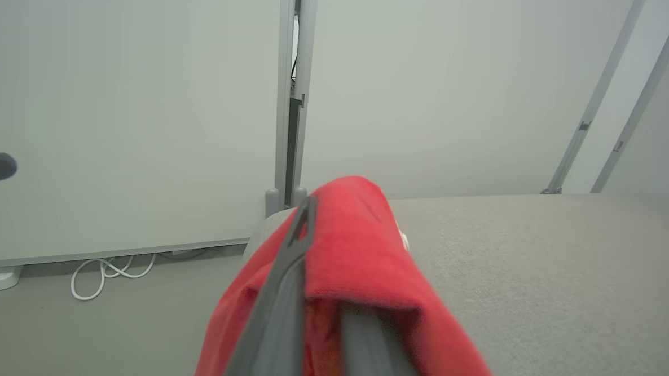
nearer the camera, point (467, 172) or point (229, 173)	Point (229, 173).
sensor-to-point (597, 161) distance	100.2 centimeters.
camera proximity point (441, 105) vs point (224, 175)	Point (224, 175).
point (155, 287) distance from point (441, 105)	94.3 centimeters.
direct distance point (229, 173)–point (224, 175)	1.3 centimeters.
measured depth of point (344, 28)	63.7 centimeters.
